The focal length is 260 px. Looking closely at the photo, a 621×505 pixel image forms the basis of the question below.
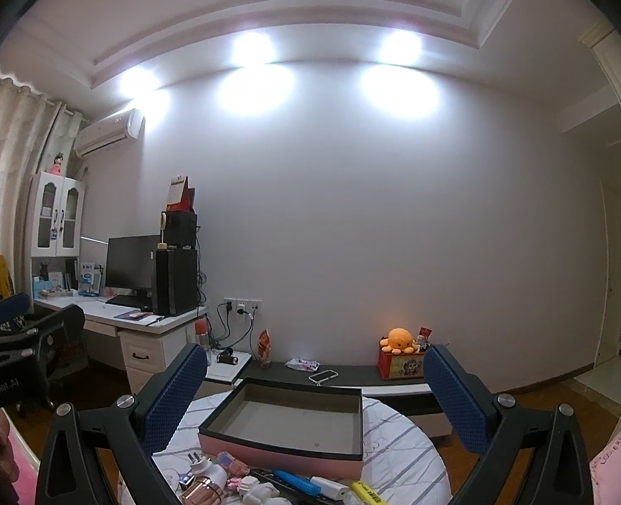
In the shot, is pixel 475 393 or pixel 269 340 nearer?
pixel 475 393

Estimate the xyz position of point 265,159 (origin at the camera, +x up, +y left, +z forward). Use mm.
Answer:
(593, 282, 1566)

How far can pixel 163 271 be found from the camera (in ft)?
4.062

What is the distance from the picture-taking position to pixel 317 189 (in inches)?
60.54

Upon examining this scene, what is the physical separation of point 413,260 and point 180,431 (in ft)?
4.776

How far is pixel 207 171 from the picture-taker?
159.3cm

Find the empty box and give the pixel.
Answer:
(285, 447)

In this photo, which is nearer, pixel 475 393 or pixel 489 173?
pixel 475 393

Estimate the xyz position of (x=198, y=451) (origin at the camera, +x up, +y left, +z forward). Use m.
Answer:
(-0.347, 0.201, 0.325)

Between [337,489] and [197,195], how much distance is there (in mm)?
1718

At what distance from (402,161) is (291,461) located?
1.629 m

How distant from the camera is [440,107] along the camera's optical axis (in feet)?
4.939

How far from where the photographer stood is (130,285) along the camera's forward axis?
1421mm

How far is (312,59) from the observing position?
157.9cm

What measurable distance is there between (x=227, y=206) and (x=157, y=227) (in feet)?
1.855

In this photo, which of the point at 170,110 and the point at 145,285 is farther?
the point at 170,110

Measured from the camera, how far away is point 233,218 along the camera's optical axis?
156.6 centimetres

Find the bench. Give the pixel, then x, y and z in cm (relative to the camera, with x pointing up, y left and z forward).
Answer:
[402,451], at (-35.6, -16.8, 34.3)

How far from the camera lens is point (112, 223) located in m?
1.647
